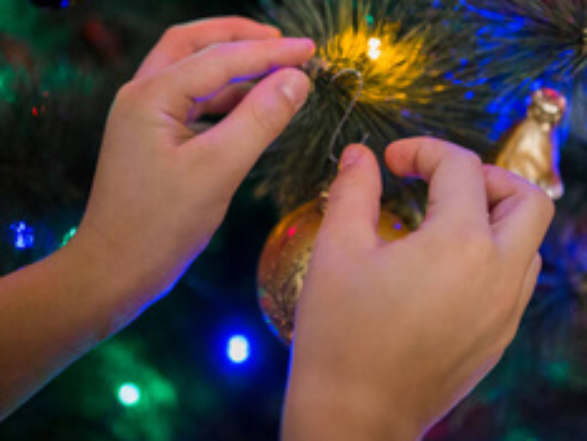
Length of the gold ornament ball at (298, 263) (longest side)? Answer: 5.5 centimetres
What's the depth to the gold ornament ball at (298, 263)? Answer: 37.6 centimetres
